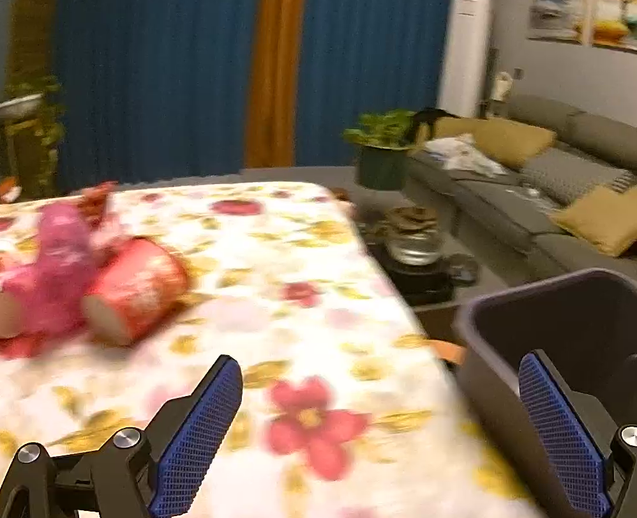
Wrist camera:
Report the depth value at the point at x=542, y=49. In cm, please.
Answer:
226.8 cm
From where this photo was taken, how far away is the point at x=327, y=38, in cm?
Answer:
273.0 cm
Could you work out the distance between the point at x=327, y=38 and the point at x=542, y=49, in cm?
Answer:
167.5 cm
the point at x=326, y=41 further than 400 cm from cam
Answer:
no
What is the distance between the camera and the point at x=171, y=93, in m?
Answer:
2.679 m
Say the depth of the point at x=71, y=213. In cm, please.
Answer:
27.8 cm
